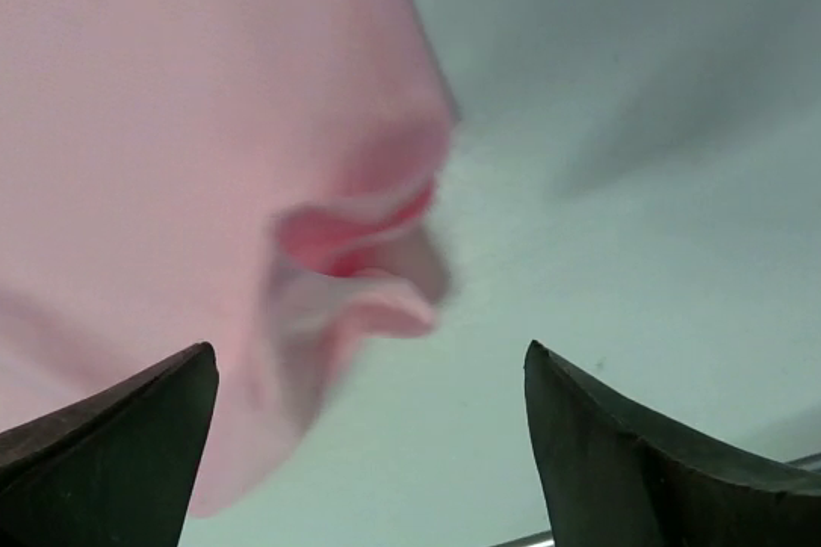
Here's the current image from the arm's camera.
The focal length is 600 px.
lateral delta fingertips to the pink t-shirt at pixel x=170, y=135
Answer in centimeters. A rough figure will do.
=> Close to 6 centimeters left.
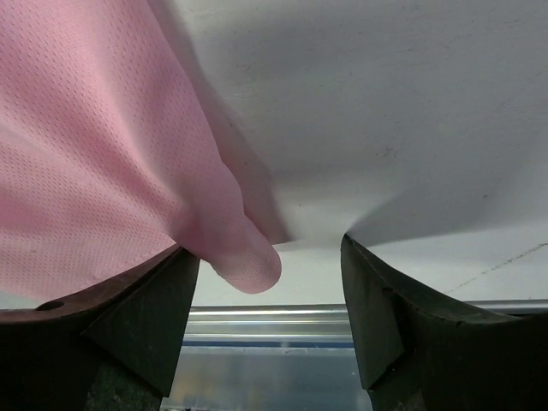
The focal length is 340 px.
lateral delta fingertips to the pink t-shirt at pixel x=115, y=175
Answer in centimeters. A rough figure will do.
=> Close to 5 centimeters left.
